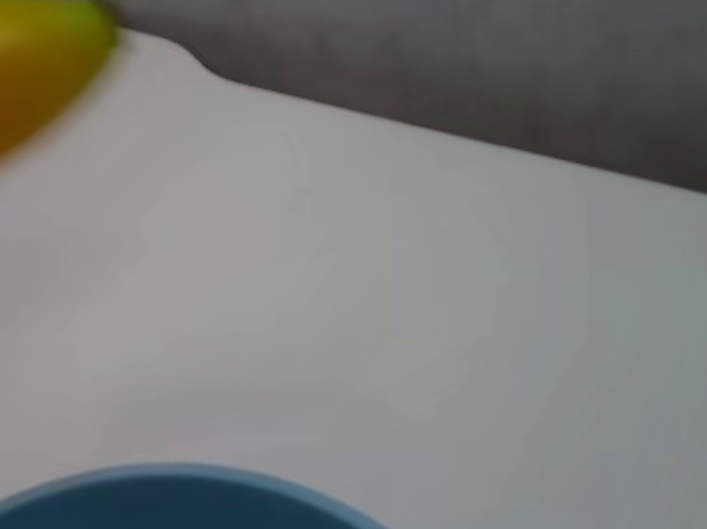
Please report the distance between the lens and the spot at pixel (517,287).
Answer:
16.8 in
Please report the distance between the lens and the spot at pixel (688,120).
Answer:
19.4 in
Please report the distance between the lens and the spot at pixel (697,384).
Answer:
15.2 in
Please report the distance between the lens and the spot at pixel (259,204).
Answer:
18.6 in
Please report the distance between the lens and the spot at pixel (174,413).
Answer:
14.7 in
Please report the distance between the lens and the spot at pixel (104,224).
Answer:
18.2 in
